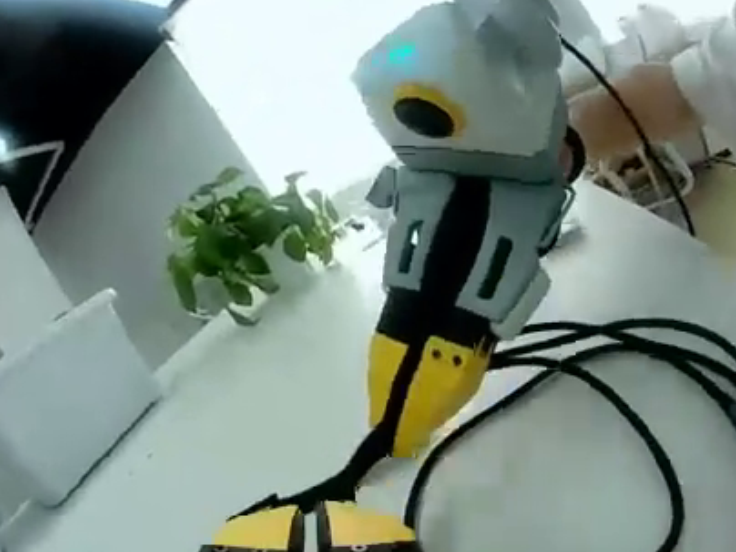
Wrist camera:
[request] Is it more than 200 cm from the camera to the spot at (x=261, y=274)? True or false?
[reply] False.
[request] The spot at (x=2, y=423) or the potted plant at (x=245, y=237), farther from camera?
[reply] Farther: the potted plant at (x=245, y=237)
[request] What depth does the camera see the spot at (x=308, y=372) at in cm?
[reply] About 38.8 cm from the camera.
